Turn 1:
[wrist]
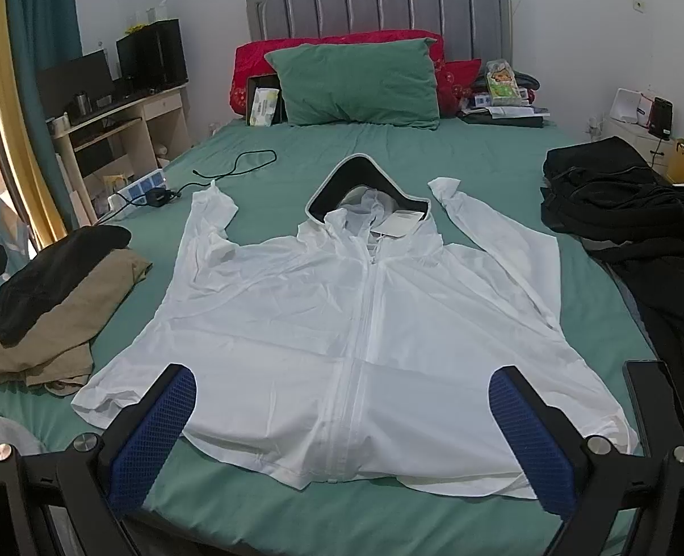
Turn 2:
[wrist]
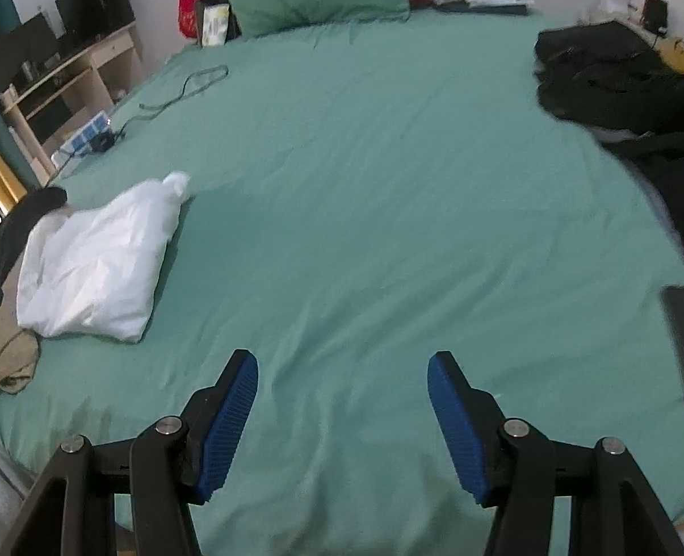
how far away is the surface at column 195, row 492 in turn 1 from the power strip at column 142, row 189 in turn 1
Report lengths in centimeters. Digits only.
76
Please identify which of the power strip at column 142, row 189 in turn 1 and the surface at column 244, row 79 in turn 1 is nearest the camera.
power strip at column 142, row 189 in turn 1
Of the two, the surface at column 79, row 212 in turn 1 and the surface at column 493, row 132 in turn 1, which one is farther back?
surface at column 79, row 212 in turn 1
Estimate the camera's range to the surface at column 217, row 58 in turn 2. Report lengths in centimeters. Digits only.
91
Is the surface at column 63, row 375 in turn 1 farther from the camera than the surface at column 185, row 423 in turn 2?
Yes
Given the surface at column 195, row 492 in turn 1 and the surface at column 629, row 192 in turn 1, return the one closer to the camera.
surface at column 195, row 492 in turn 1
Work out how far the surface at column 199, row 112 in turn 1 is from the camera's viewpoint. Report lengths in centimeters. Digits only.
184
